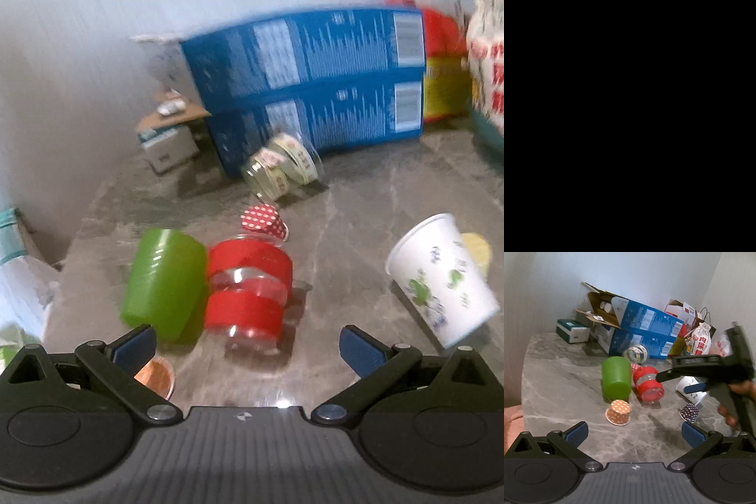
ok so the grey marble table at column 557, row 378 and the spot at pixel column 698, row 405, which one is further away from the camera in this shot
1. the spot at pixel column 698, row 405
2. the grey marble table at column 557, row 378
1.
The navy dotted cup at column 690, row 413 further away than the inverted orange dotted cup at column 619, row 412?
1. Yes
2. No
1.
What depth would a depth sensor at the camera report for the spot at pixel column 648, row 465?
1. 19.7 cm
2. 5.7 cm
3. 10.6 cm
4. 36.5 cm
2.
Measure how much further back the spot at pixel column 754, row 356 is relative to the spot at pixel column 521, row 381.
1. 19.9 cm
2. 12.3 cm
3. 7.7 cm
2.
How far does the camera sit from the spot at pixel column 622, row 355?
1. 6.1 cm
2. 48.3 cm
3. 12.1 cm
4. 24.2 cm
2.
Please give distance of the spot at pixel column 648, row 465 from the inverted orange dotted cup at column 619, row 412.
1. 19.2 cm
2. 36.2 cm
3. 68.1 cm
1.
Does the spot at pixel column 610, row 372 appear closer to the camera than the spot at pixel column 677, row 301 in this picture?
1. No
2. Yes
2.
